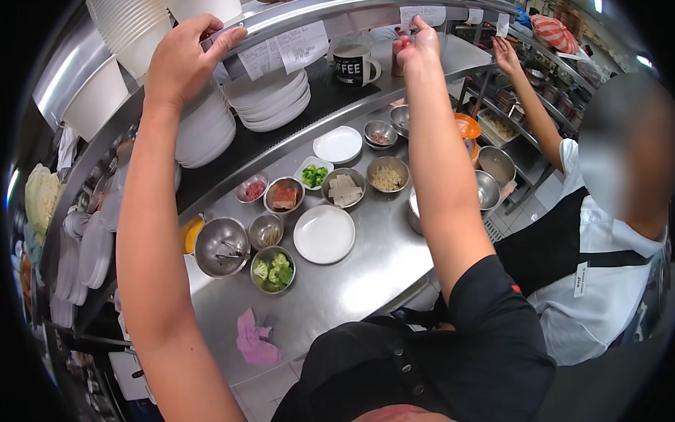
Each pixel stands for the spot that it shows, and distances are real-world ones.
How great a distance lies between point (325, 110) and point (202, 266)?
0.736 metres

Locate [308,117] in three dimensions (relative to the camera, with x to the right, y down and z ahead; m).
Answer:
(-0.062, -0.197, 0.438)

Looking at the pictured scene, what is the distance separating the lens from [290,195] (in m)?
0.878

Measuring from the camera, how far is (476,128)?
2.682 ft

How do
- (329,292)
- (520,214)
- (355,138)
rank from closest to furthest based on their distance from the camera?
1. (329,292)
2. (355,138)
3. (520,214)

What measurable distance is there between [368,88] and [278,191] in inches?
23.24

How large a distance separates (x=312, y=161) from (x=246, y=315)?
708mm

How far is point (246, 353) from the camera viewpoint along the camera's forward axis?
623 mm

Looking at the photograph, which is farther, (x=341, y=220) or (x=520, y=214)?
(x=520, y=214)

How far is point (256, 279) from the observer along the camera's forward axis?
0.782m

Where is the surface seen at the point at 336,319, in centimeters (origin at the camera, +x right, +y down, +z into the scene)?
(-0.7, 37.6, 70.6)

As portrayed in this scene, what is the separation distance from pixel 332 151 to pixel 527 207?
7.074 feet

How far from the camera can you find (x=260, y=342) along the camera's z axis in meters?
0.646

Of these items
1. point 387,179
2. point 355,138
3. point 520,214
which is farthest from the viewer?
point 520,214

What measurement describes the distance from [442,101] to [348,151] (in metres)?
0.726

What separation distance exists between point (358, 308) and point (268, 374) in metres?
0.432

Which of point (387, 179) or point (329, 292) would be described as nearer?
point (329, 292)

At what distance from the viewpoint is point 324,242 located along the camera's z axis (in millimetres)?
770

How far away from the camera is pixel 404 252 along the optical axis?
0.778 m

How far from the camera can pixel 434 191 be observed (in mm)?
295

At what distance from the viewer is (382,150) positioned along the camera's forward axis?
3.278ft

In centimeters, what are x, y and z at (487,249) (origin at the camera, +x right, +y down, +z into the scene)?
(18.5, 4.7, 22.7)
